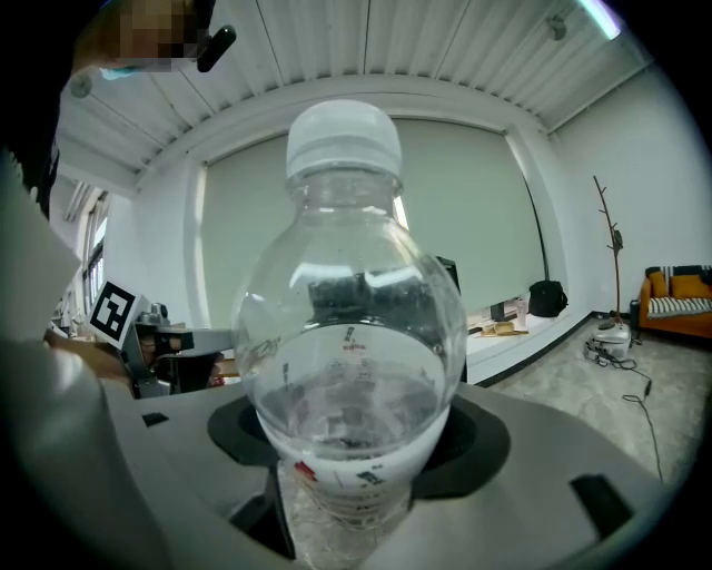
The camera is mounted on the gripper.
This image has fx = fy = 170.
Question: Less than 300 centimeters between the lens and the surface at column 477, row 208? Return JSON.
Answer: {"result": true}

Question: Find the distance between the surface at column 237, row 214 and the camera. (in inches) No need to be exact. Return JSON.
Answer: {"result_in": 46}

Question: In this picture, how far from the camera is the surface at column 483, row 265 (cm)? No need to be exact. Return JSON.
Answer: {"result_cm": 127}

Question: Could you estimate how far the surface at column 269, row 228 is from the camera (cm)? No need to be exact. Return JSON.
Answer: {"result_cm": 119}

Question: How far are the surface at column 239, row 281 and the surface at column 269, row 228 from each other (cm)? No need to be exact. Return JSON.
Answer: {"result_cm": 48}

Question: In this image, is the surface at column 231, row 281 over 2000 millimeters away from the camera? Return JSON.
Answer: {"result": false}

